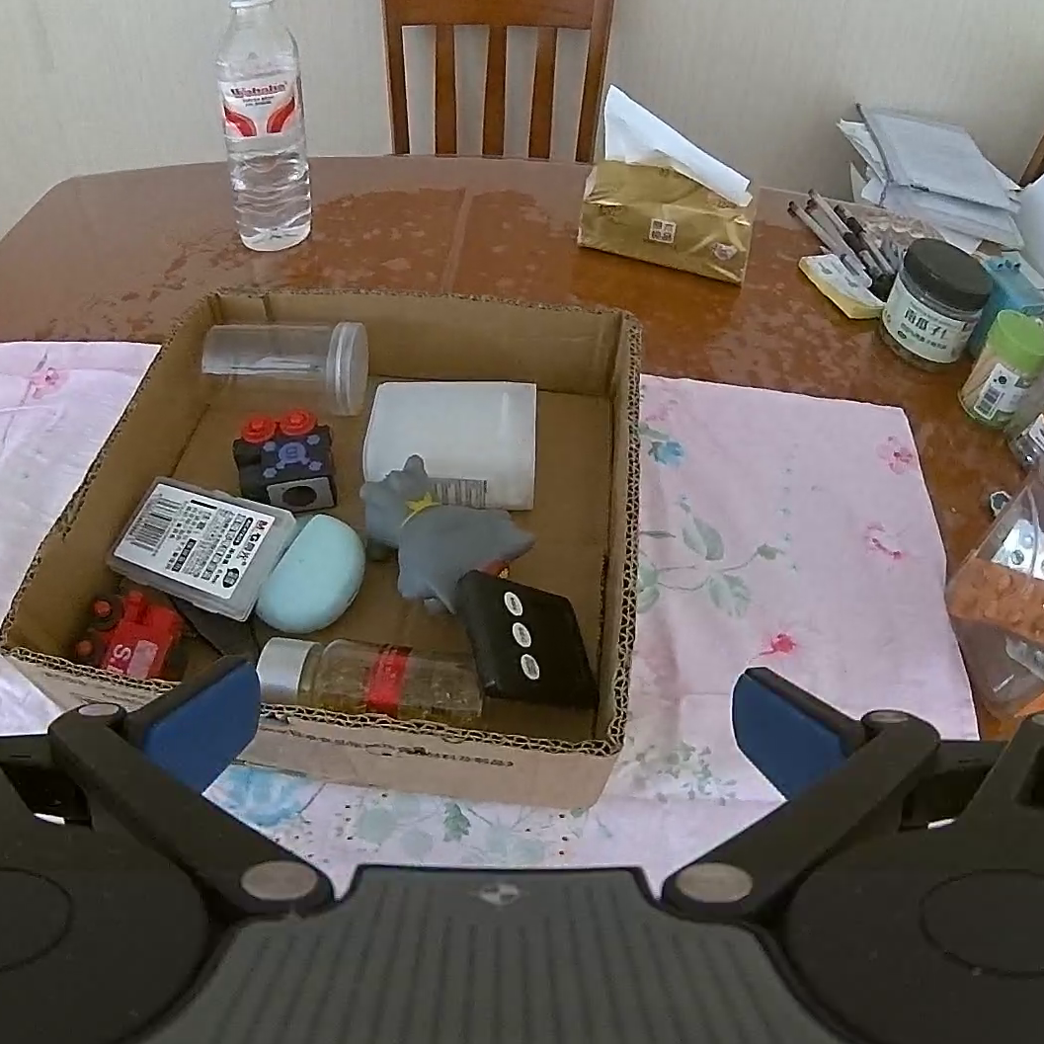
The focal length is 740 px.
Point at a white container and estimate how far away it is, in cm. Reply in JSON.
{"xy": [471, 433], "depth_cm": 35.3}
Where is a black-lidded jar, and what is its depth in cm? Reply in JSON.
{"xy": [937, 299], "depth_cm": 43.9}
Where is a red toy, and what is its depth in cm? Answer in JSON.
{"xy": [136, 638], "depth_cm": 29.4}
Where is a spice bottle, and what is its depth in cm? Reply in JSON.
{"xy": [317, 674], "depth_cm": 27.2}
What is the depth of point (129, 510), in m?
0.345
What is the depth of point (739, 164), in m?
1.254
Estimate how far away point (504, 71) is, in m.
1.098
